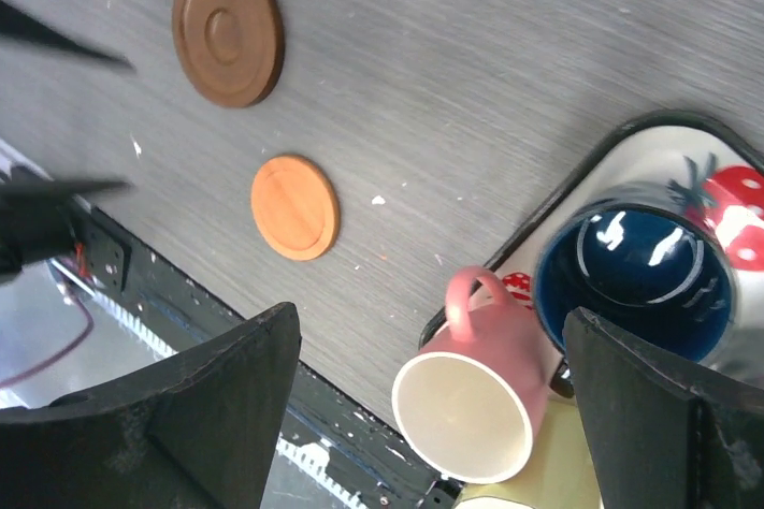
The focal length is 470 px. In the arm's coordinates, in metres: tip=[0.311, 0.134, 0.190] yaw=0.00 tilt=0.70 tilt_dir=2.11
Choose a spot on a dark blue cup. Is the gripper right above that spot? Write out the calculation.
Dark blue cup: at (634, 262)
Going straight down, the gripper lands at: (540, 216)
Offset right in the picture ≈ 0.059 m
Offset up in the picture ≈ -0.024 m
Picture right, in the arm's axes = (cos(yaw), sin(yaw)) = (cos(0.00), sin(0.00)) = (1.000, 0.000)
Picture up, in the arm's axes = (-sin(yaw), cos(yaw)) = (0.000, 1.000)
Move = offset right * picture right + offset up * picture up = 0.059 * (1.000, 0.000) + (-0.024) * (0.000, 1.000) = (0.059, -0.024) m
Target = tip + move = (0.311, 0.134) + (0.059, -0.024) = (0.370, 0.110) m
Length of the move = sqrt(0.059^2 + (-0.024)^2) = 0.064 m
Lined up (within 0.02 m)? 0.064 >= 0.02, so no
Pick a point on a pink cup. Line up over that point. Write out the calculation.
Pink cup: at (473, 386)
Going straight down, the gripper lands at: (540, 216)
Offset right in the picture ≈ -0.016 m
Offset up in the picture ≈ -0.083 m
Picture right, in the arm's axes = (cos(yaw), sin(yaw)) = (cos(0.00), sin(0.00)) = (1.000, 0.000)
Picture up, in the arm's axes = (-sin(yaw), cos(yaw)) = (0.000, 1.000)
Move = offset right * picture right + offset up * picture up = -0.016 * (1.000, 0.000) + (-0.083) * (0.000, 1.000) = (-0.016, -0.083) m
Target = tip + move = (0.311, 0.134) + (-0.016, -0.083) = (0.295, 0.051) m
Length of the move = sqrt((-0.016)^2 + (-0.083)^2) = 0.085 m
Already lined up (within 0.02 m)? 0.085 >= 0.02, so no
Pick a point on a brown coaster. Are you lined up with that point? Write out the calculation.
Brown coaster: at (229, 33)
Going straight down, the gripper lands at: (540, 216)
Offset right in the picture ≈ -0.250 m
Offset up in the picture ≈ 0.125 m
Picture right, in the arm's axes = (cos(yaw), sin(yaw)) = (cos(0.00), sin(0.00)) = (1.000, 0.000)
Picture up, in the arm's axes = (-sin(yaw), cos(yaw)) = (0.000, 1.000)
Move = offset right * picture right + offset up * picture up = -0.250 * (1.000, 0.000) + 0.125 * (0.000, 1.000) = (-0.250, 0.125) m
Target = tip + move = (0.311, 0.134) + (-0.250, 0.125) = (0.061, 0.259) m
Length of the move = sqrt((-0.250)^2 + 0.125^2) = 0.280 m
Lined up (within 0.02 m)? 0.280 >= 0.02, so no
